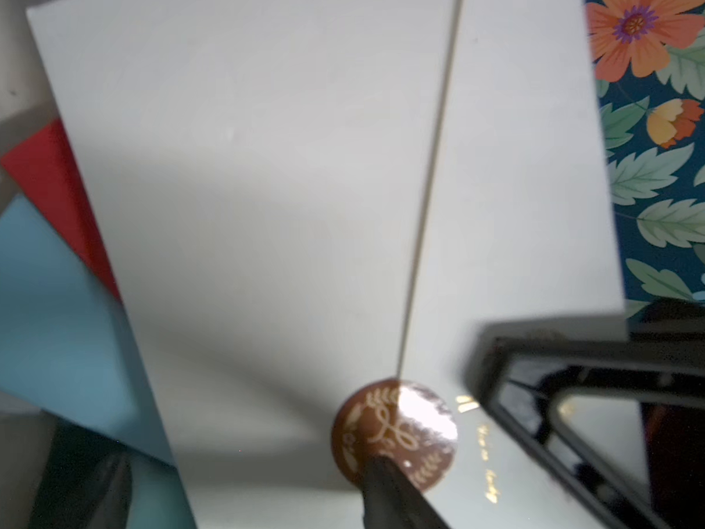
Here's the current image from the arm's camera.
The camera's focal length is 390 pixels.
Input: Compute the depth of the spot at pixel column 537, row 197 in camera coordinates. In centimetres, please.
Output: 9.8 cm.
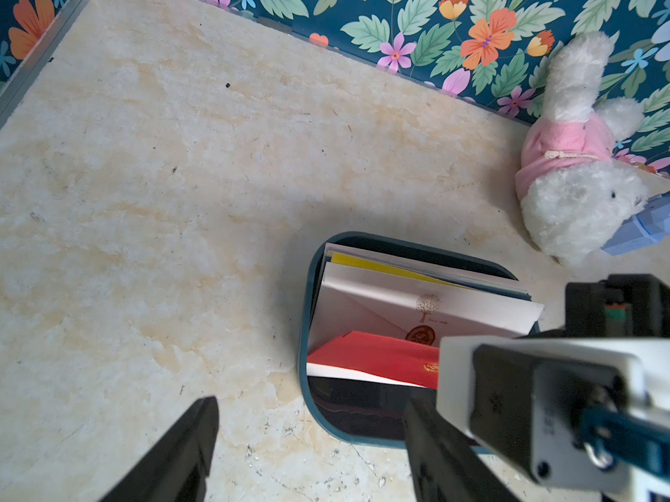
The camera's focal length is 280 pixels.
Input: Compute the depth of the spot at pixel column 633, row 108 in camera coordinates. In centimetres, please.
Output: 48.2 cm.
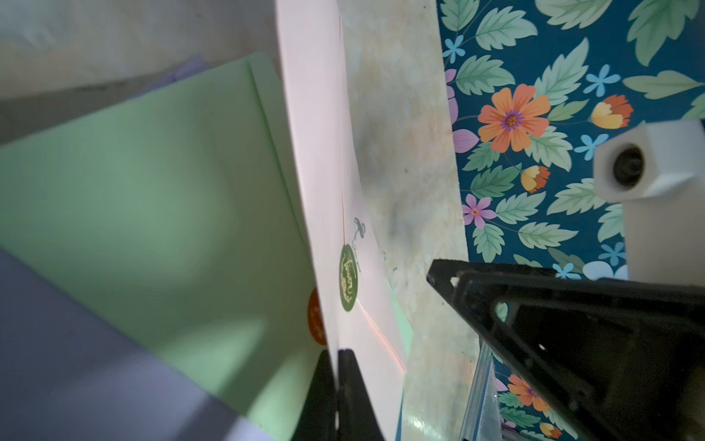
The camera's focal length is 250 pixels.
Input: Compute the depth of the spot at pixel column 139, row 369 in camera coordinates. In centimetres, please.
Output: 7.8 cm.
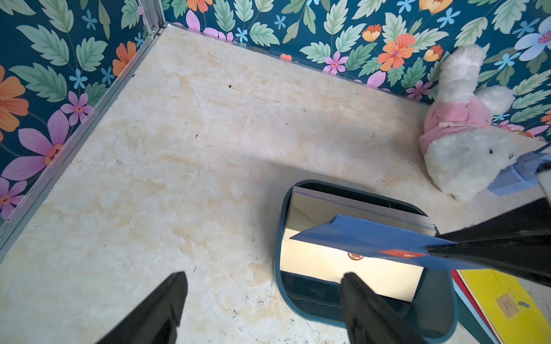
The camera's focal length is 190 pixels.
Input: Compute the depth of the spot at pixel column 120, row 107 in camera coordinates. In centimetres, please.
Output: 36.1 cm.
